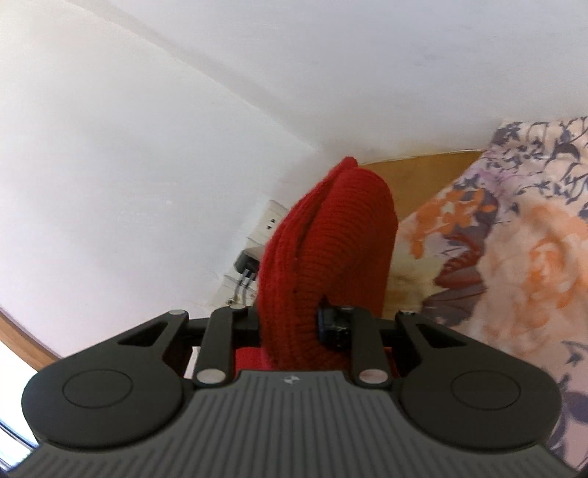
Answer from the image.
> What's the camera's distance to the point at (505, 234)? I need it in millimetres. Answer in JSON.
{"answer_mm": 192}
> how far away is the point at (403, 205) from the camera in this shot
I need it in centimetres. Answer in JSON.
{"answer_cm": 36.2}
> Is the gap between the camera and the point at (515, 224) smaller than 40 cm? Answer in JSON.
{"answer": true}
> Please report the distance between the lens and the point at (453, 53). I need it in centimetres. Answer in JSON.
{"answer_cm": 18.0}
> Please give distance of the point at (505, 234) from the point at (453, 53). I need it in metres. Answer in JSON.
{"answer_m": 0.171}
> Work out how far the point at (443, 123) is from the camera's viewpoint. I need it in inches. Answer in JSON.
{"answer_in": 11.1}
